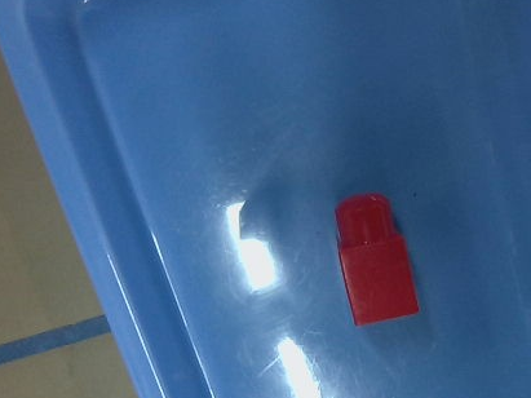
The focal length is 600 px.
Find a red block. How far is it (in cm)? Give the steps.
Pixel: (371, 246)
Endpoints: (361, 196), (387, 320)
Size in the image = sqrt((387 - 361)**2 + (320 - 196)**2) = 127 px
True size ~ 5.9 cm
Distance = focal length * true size / size in the image = 600 * 5.9 / 127 = 27.9 cm
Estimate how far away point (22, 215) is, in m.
0.292
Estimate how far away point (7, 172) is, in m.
0.288
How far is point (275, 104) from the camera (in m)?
0.285
